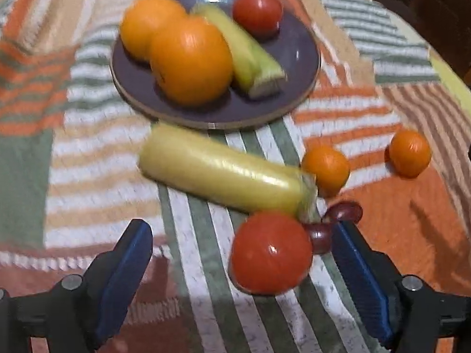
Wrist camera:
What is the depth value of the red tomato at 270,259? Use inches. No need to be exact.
5 in.
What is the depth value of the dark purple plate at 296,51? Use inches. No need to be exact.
11 in.
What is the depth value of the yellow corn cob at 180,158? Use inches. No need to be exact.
7 in.
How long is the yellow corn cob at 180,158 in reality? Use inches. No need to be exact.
4 in.
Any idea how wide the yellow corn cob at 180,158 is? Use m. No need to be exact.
0.03 m.
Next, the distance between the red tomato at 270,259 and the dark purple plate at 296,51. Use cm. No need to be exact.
20 cm.
